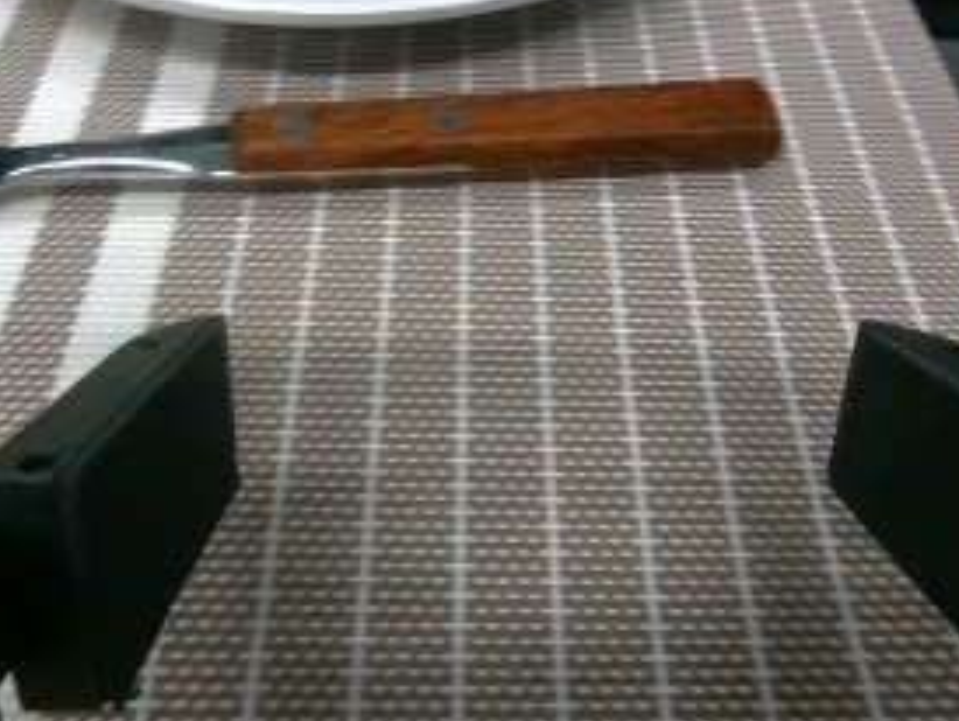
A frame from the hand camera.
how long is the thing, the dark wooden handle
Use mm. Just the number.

96

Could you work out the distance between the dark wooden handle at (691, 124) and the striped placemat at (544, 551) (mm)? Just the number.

80

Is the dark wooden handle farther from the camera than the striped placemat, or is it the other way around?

dark wooden handle

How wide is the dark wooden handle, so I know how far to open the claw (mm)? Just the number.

14

